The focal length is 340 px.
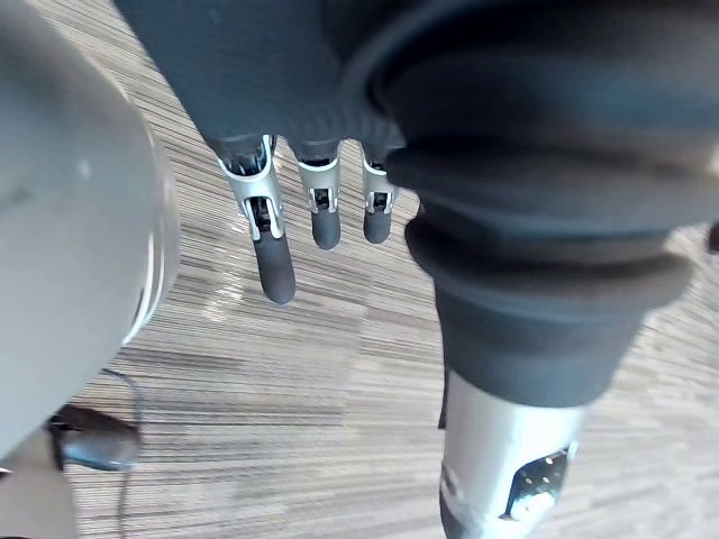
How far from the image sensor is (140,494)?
471 millimetres

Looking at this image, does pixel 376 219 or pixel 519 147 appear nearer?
pixel 519 147

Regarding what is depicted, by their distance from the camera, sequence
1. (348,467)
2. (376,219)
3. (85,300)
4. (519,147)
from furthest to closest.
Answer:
(348,467) > (376,219) > (85,300) > (519,147)

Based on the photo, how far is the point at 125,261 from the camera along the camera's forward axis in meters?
0.11

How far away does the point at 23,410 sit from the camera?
0.296 ft

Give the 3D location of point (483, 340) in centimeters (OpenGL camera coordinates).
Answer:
(2.4, -1.3, -7.1)

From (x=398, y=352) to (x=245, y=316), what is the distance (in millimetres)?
304

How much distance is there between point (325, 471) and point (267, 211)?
595 mm

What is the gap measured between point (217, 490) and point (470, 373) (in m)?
0.59

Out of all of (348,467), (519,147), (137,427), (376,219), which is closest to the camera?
(519,147)

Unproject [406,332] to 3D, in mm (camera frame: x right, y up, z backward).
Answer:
(76, -105, -682)

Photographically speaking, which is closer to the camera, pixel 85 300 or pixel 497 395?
pixel 497 395

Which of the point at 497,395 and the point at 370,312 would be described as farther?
the point at 370,312

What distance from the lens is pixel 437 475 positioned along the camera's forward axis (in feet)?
2.45

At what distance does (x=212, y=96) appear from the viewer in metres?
0.08

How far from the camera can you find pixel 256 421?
0.55 meters

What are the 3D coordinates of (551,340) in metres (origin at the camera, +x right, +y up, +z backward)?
(0.033, -0.011, -0.062)

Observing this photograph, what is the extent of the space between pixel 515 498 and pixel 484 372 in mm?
38

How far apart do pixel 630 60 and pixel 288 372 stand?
578mm

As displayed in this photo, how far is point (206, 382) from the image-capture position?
505mm

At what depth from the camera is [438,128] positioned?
62 mm

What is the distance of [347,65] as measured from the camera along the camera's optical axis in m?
0.07

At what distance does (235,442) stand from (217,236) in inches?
12.60
